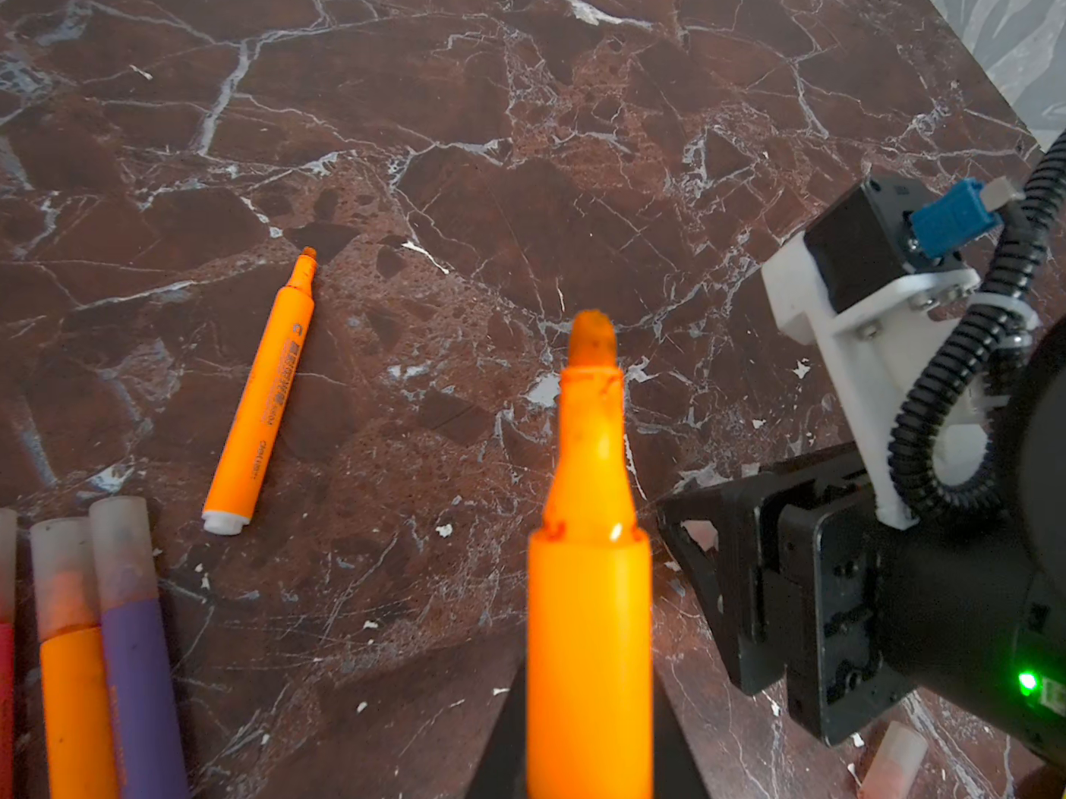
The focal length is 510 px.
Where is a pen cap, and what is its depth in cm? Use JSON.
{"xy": [120, 514], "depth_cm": 18.0}
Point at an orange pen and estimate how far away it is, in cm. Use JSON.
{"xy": [591, 668], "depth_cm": 5.9}
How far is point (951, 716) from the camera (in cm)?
24.6
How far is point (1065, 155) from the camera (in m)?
0.122
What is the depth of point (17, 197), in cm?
22.1
